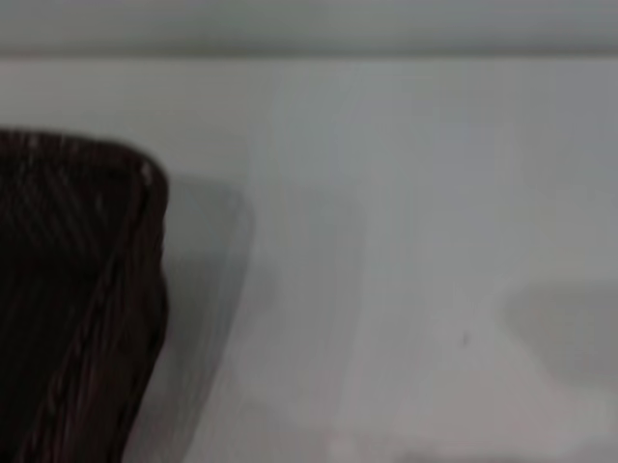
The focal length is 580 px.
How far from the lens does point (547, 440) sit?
31.1cm

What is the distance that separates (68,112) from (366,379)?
0.320 metres

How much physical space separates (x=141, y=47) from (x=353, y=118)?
0.200m

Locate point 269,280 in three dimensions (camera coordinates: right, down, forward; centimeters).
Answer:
(-3.0, 3.1, 37.7)

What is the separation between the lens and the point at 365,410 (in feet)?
1.080

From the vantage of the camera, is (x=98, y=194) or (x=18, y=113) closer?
(x=98, y=194)

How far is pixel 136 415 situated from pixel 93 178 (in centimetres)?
13.6

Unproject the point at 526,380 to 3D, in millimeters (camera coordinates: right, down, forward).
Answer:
(117, 82, 328)

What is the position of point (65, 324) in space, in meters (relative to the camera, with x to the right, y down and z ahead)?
(-0.156, 0.057, 0.367)

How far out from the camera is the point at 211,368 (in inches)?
13.86

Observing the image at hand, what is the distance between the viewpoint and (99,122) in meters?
0.462

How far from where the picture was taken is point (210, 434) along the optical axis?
0.333 metres

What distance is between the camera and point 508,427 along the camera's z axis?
0.316 metres

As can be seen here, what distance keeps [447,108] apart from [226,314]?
0.725 feet

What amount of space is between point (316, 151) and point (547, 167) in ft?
0.524

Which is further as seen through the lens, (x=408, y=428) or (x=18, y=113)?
(x=18, y=113)

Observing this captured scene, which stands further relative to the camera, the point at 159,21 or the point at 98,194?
the point at 159,21

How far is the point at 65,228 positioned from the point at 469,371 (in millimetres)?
254

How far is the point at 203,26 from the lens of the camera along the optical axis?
481mm

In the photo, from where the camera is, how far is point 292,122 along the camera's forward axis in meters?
0.444

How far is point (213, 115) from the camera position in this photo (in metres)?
0.456
